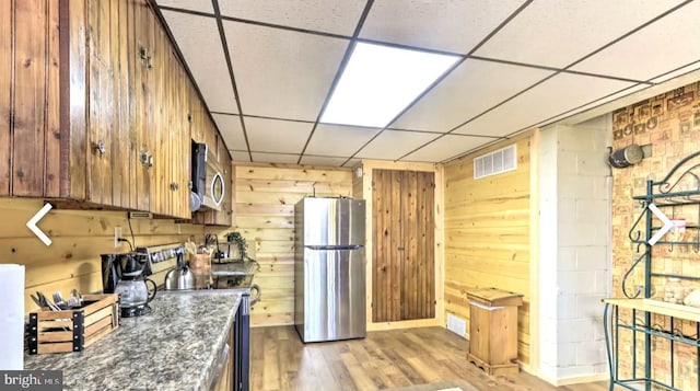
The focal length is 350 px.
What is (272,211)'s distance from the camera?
187 inches

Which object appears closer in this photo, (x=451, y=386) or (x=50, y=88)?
(x=50, y=88)

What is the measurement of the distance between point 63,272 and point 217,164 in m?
1.63

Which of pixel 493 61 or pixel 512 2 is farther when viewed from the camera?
pixel 493 61

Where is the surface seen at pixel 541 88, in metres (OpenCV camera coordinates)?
(1.19, -0.66, 2.18)

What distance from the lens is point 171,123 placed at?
170 centimetres

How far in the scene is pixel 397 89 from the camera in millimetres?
2199

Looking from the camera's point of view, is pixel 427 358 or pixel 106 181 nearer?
pixel 106 181

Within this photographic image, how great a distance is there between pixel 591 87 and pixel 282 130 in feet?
7.61

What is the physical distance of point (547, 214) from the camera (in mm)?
3008

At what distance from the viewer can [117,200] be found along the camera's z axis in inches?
43.2

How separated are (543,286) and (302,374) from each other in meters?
2.23

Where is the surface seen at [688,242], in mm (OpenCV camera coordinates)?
(2225, 309, 2312)

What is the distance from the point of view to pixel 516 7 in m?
1.37

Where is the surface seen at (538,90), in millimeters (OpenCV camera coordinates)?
(1185, -659, 2209)

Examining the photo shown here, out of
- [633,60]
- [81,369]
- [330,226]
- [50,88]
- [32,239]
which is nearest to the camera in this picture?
[50,88]

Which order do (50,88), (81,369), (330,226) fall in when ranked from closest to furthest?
(50,88)
(81,369)
(330,226)

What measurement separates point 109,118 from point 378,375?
2.88 metres

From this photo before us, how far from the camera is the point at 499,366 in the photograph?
10.1 feet

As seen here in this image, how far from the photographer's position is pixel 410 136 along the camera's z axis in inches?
132

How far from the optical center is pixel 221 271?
10.9 ft

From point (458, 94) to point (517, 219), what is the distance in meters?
1.66

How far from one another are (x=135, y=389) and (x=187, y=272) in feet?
5.11
